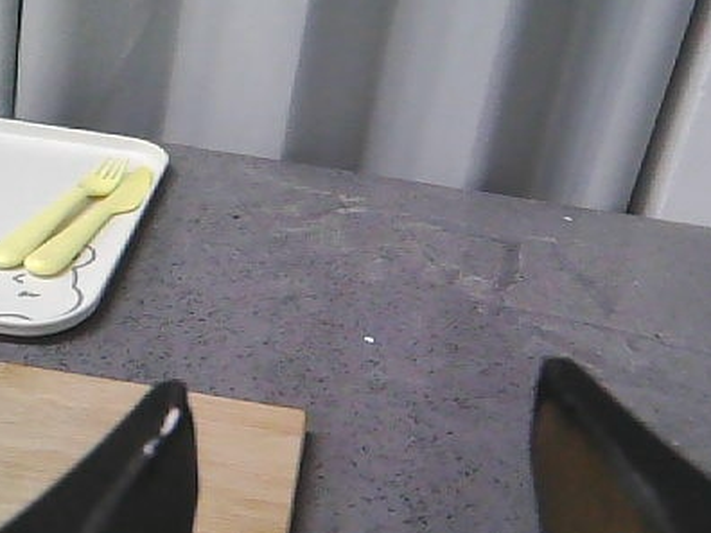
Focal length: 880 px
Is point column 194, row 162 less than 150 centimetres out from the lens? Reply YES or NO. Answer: YES
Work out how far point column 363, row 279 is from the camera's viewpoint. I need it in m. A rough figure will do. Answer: Approximately 0.58 metres
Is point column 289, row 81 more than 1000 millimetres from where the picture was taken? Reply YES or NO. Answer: NO
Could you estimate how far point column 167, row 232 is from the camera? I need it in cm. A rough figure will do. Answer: Approximately 59 centimetres
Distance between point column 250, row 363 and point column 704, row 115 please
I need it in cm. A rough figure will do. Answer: Approximately 43 centimetres
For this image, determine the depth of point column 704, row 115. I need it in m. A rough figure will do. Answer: Approximately 0.69 metres
